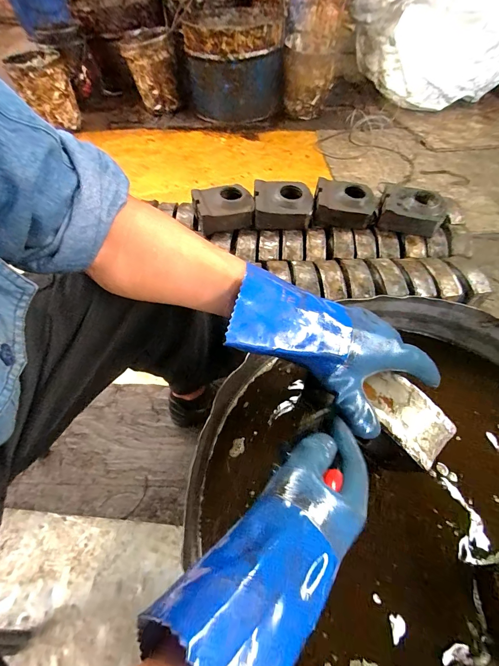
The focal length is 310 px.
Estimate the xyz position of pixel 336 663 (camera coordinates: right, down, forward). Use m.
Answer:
(0.092, 0.347, 0.327)

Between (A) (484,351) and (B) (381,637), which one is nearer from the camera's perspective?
(B) (381,637)

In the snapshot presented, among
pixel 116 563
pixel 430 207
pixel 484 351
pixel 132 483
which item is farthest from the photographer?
pixel 430 207

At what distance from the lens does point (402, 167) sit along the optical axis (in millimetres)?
1698

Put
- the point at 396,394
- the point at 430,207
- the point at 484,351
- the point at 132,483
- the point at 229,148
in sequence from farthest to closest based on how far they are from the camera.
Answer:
the point at 229,148, the point at 430,207, the point at 132,483, the point at 484,351, the point at 396,394

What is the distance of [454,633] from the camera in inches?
13.21

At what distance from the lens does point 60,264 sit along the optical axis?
0.289 meters

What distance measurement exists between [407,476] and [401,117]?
2.475m

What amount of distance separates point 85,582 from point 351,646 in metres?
0.539

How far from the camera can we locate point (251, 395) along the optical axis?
0.508 metres

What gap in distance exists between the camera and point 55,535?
0.659 meters

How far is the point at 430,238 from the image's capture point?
3.270 ft

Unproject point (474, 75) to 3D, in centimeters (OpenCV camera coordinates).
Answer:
(131.6, -150.5, 182.1)

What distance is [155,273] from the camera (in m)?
0.309

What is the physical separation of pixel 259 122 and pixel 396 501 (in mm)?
2265

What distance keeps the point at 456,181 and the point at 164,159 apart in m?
1.599

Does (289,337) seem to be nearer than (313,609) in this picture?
No

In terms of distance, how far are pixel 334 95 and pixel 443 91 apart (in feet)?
2.317

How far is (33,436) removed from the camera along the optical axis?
371 millimetres

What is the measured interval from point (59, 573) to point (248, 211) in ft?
3.383

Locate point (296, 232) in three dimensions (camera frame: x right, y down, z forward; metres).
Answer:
(0.154, -0.330, 1.018)

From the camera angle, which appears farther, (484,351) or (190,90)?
(190,90)

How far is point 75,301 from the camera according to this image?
1.194 feet
